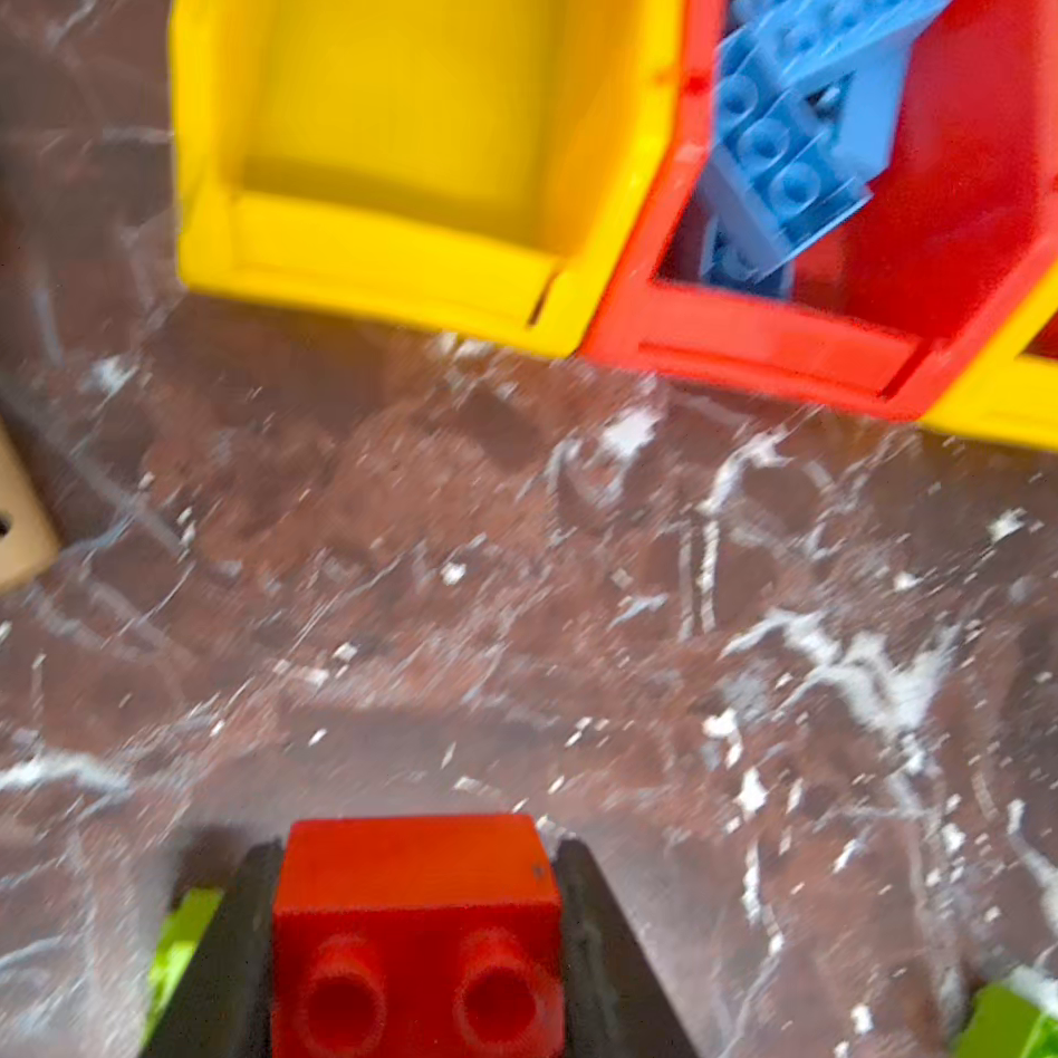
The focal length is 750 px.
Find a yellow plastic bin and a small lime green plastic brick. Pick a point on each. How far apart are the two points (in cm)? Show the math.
Yellow plastic bin: pixel (427, 8), depth: about 26.3 cm
Small lime green plastic brick: pixel (1022, 1055), depth: about 24.4 cm
Gap in the image plane: about 38.0 cm
Depth gap = 26.3 - 24.4 = 1.9 cm
Total distance = sqrt(gap in the image plane^2 + depth gap^2) = sqrt(38.0^2 + 1.9^2) = 38.0 cm
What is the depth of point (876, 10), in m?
0.234
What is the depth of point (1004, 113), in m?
0.224
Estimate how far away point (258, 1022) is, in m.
0.074
